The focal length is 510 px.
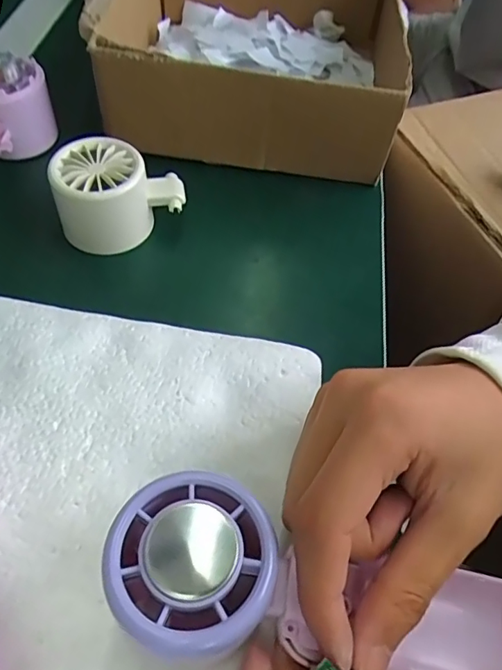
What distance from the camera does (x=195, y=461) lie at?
0.783 feet

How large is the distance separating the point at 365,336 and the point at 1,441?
20.8 cm

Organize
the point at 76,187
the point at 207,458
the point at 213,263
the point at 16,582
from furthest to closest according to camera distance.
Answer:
the point at 213,263, the point at 76,187, the point at 207,458, the point at 16,582

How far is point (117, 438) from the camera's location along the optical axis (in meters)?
0.24

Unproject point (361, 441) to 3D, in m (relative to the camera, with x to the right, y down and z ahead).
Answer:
(0.036, 0.035, 0.168)

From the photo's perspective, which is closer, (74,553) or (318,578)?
(318,578)

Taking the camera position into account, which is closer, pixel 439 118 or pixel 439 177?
pixel 439 177

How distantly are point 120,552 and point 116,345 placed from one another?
12.9 centimetres

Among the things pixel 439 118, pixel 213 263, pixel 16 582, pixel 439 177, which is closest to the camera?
pixel 16 582

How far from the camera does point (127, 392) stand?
25.6 cm

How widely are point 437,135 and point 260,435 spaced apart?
0.30m

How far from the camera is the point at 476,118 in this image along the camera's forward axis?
1.445 ft

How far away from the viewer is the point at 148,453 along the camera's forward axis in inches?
9.40

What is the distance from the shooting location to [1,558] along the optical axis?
0.21 m

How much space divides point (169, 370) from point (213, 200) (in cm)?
13.4

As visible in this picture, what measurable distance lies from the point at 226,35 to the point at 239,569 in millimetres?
396

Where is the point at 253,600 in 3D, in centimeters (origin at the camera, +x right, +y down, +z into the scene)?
(0.1, 8.2, 15.8)

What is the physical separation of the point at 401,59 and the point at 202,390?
0.870 feet

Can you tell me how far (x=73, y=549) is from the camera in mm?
212

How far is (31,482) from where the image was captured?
0.23m

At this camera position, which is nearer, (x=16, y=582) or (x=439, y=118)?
(x=16, y=582)

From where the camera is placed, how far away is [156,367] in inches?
10.41

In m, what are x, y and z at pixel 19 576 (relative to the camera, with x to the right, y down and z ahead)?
(-0.093, 0.097, 0.206)
